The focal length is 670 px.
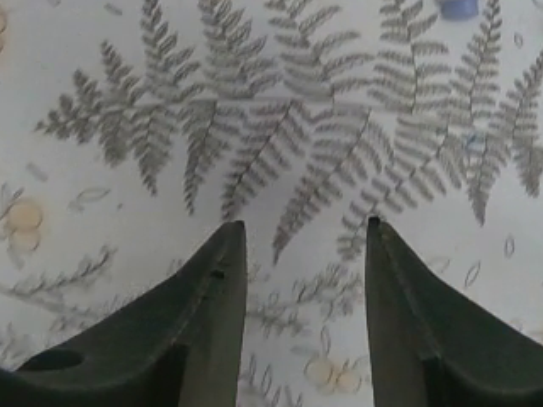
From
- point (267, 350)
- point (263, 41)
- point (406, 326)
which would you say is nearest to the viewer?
point (406, 326)

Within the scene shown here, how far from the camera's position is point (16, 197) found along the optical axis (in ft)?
0.685

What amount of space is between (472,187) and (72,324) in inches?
5.27

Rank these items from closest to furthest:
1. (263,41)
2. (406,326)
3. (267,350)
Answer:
1. (406,326)
2. (263,41)
3. (267,350)

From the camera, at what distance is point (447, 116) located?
0.670 feet

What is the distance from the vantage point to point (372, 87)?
0.202 m

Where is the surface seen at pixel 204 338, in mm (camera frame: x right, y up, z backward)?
(-9, -18, -90)

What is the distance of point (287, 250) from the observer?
21.3 centimetres

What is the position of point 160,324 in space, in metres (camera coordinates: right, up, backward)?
(-0.015, -0.016, -0.091)

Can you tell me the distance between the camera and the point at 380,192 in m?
0.209

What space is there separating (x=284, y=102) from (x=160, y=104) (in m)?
0.038

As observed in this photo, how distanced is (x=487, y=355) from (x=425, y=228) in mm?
138

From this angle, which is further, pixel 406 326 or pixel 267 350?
pixel 267 350

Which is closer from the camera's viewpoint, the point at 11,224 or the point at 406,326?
the point at 406,326

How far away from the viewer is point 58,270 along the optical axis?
0.214m

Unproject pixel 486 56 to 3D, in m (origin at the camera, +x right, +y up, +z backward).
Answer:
(0.067, 0.046, -0.201)

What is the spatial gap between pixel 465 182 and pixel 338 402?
3.29 inches

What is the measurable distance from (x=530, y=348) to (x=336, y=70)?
0.444 ft

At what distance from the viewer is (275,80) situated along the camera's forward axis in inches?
7.94

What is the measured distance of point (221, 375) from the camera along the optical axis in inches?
4.23

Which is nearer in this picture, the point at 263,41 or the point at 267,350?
the point at 263,41

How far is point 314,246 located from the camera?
21.3 cm
